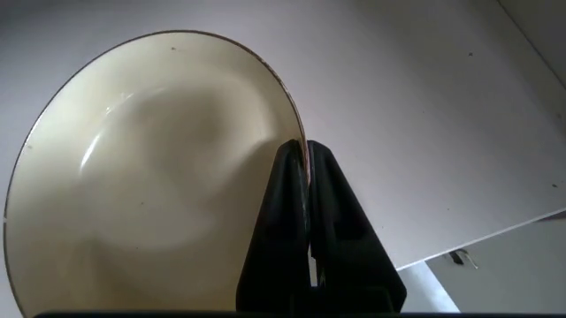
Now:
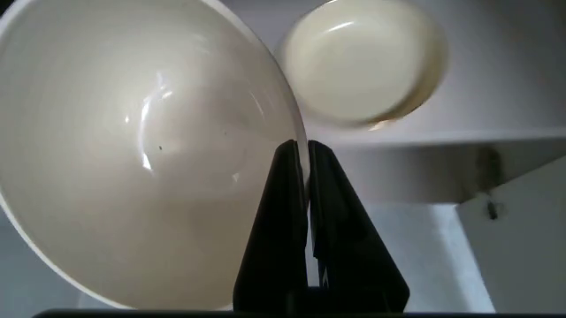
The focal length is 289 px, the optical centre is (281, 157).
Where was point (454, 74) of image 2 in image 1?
[358, 148]
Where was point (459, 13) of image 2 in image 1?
[337, 31]
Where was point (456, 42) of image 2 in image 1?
[347, 85]
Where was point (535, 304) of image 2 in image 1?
out of view
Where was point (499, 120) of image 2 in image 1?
[458, 224]
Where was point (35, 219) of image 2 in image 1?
out of view
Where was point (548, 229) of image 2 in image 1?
out of view
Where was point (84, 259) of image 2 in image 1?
out of view
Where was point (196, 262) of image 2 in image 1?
out of view
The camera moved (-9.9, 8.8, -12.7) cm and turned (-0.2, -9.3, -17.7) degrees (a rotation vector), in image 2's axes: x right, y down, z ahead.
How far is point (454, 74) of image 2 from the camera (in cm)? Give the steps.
In image 1: (358, 148)
Lens distortion: small
Corrected for the turn = (358, 148) rotated by (0.2, 9.3, 17.7) degrees = (409, 179)
Shift in y = 179 - 74 = 105 px
Pixels from centre = 179 - 157 = 22 px
Depth = (focal length * move down - pixels from centre * move ahead) / shift = (289 * 8.8 - 22 * (-12.7)) / 105 = (2543.2 - (-279.4)) / 105 = 2822.6 / 105 = 26.9 cm
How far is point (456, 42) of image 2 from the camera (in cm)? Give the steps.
In image 1: (347, 85)
Lens distortion: small
Corrected for the turn = (347, 85) rotated by (0.2, 9.3, 17.7) degrees = (419, 112)
Shift in y = 112 - 42 = 70 px
Pixels from centre = 112 - 157 = -45 px
Depth = (focal length * move down - pixels from centre * move ahead) / shift = (289 * 8.8 - (-45) * (-12.7)) / 70 = (2543.2 - 571.5) / 70 = 1971.7 / 70 = 28.2 cm
